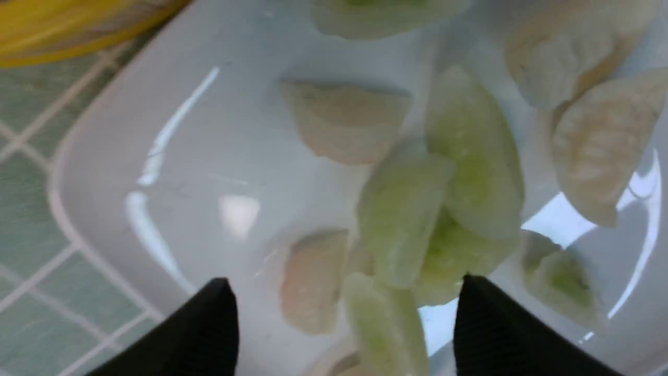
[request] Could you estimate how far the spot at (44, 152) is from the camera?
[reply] 175 mm.
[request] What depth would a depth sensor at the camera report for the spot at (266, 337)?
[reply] 209 mm.
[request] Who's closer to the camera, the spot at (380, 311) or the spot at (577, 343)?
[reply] The spot at (380, 311).
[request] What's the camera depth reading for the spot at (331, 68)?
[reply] 164 mm.
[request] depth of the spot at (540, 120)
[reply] 175 mm.
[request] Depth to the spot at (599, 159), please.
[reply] 173 mm.
